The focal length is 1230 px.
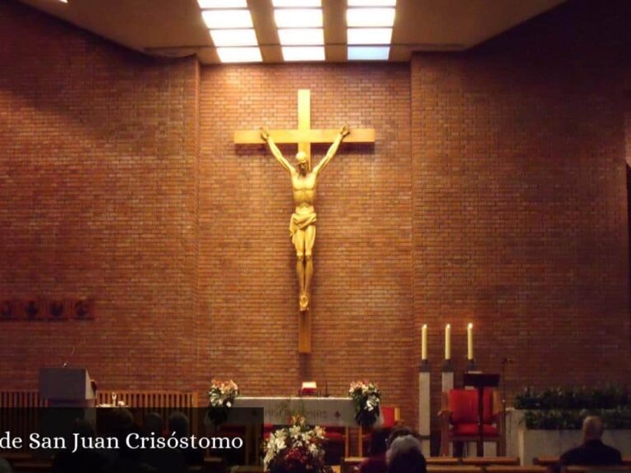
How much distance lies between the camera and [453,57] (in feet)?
52.3

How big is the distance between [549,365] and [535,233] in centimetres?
166

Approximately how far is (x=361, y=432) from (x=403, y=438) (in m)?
7.78

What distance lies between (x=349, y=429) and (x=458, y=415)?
1700 millimetres

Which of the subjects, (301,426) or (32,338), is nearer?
(301,426)

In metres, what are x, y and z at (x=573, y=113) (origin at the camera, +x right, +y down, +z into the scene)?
(3.27, -1.56, 15.75)

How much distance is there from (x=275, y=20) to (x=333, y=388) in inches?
188

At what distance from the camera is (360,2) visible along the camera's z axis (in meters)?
14.8

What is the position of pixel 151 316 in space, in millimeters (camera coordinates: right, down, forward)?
(-2089, 1021, 15695)

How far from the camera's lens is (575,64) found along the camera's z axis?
1583cm

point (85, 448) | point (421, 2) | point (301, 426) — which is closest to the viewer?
point (85, 448)

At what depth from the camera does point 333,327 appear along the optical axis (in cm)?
1612

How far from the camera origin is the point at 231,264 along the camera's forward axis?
16.3 m

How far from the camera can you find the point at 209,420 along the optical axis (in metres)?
14.8

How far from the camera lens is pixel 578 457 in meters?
8.53

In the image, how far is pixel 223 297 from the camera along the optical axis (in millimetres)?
16228

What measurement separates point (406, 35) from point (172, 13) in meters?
2.93

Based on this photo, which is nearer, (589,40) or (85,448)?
(85,448)

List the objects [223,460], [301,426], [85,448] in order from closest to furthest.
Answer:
[85,448], [223,460], [301,426]

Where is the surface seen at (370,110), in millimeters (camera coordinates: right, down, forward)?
(725, -1674, 16409)

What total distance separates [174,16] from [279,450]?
6338 mm

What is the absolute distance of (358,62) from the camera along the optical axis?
16.5m

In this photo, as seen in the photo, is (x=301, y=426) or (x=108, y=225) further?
(x=108, y=225)
